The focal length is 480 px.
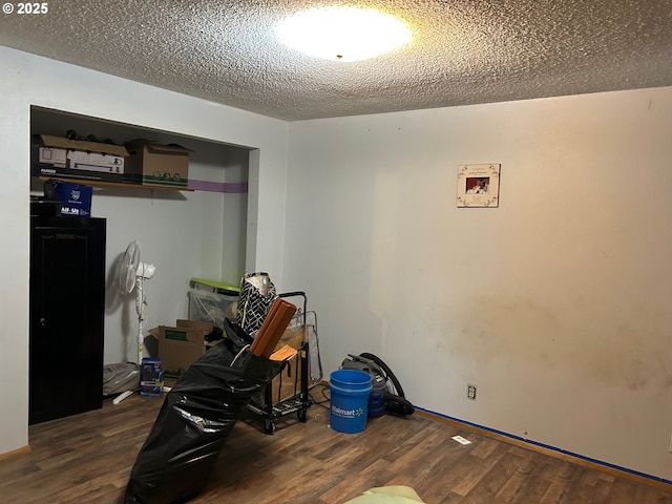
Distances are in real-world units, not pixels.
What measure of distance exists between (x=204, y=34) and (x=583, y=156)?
7.91 ft

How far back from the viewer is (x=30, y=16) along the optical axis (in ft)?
7.39

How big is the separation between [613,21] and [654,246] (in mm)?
1482

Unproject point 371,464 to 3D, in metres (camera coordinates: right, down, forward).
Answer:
(0.22, 1.33, 2.99)

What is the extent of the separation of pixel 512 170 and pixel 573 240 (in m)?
0.63

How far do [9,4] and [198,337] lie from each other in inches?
108

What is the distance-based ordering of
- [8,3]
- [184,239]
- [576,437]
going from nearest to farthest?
[8,3], [576,437], [184,239]

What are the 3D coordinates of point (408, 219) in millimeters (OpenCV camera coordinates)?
(589, -259, 3861)

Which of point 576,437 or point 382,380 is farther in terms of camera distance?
point 382,380

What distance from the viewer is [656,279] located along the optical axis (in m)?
2.88

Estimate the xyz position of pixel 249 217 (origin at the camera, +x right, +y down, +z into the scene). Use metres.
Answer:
(-0.81, -0.32, 4.50)

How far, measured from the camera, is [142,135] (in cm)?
433

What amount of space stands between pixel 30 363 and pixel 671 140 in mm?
4277

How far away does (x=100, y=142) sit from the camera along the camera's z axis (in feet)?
12.5

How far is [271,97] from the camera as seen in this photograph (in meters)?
3.62

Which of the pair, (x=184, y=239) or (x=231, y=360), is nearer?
(x=231, y=360)

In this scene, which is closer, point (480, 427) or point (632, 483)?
point (632, 483)

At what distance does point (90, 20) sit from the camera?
227 centimetres

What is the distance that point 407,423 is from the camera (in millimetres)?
3648

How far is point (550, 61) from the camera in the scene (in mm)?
2537

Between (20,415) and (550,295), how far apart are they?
346 cm

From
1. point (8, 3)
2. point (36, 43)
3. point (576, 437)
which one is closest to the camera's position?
point (8, 3)

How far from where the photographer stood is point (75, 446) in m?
3.01
